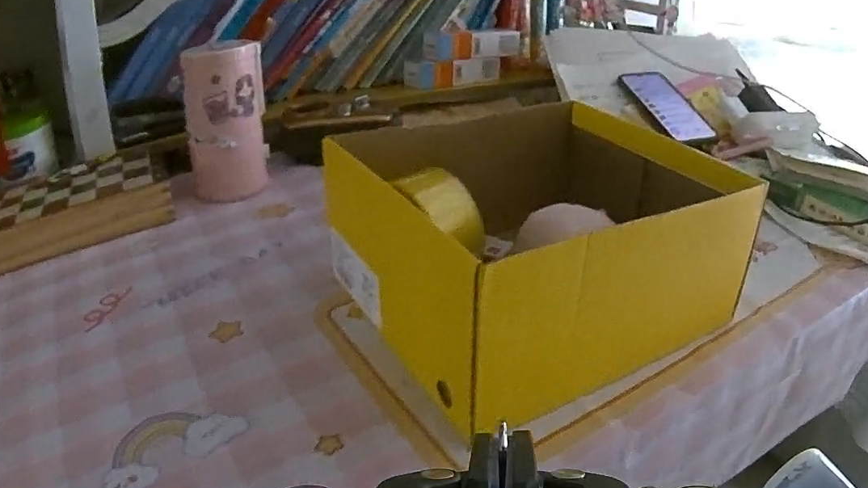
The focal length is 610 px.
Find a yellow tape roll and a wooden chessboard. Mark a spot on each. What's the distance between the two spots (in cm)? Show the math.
Yellow tape roll: pixel (433, 189), depth ≈ 41.5 cm
Wooden chessboard: pixel (43, 219), depth ≈ 45.4 cm
Offset in the image plane ≈ 40.0 cm
Depth offset = 45.4 − 41.5 = 3.9 cm
Distance = √(offset in the image plane² + depth offset²) = √(40.0² + 3.9²) = 40.2 cm
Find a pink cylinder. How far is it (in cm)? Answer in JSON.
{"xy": [222, 73], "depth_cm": 52.0}
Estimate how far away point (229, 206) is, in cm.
57.7
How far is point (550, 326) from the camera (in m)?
0.319
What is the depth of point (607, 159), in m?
0.512
